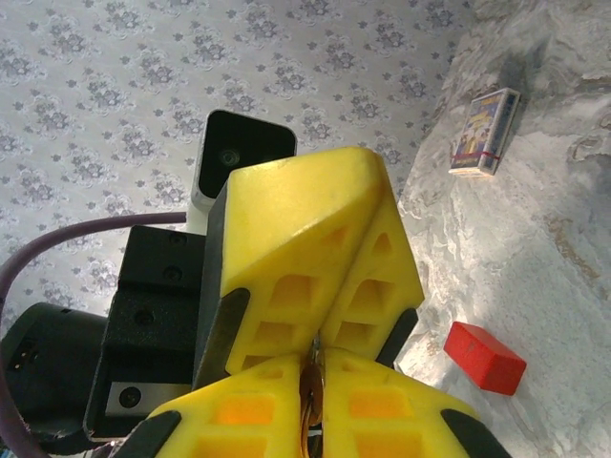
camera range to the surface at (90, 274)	0.62 m
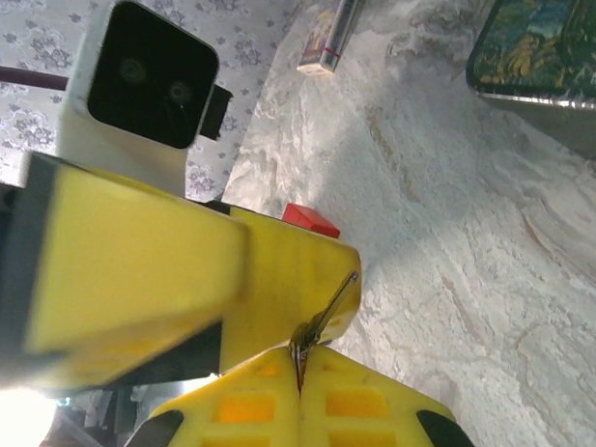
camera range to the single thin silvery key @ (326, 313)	0.10 m
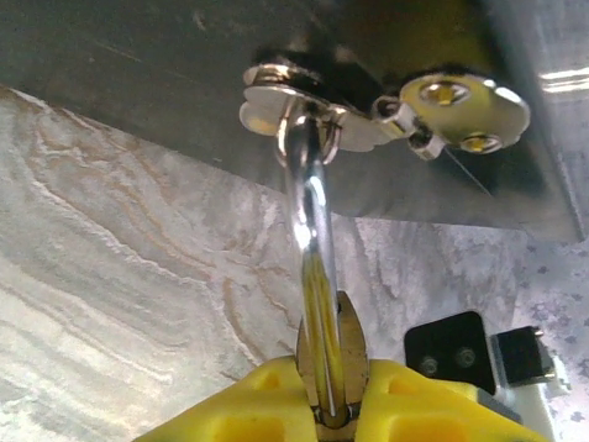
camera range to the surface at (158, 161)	0.12 m
